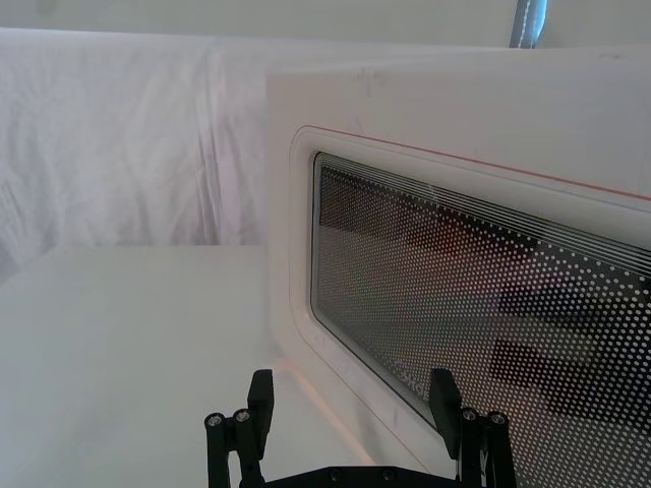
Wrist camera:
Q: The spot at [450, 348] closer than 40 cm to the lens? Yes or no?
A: Yes
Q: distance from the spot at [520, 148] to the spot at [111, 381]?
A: About 36 cm
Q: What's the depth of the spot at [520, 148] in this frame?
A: About 14 cm
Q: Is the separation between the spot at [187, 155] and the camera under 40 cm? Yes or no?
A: No
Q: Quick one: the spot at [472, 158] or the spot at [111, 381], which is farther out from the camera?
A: The spot at [111, 381]
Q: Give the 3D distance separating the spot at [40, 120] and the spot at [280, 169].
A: About 52 cm
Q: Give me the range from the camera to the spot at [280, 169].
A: About 30 cm
